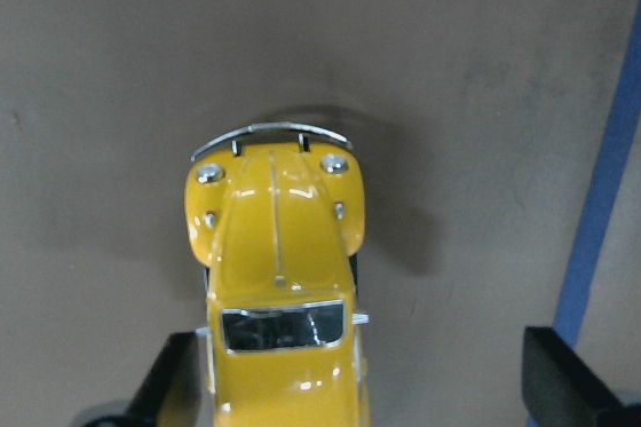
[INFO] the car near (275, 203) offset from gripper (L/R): 0.9 in left
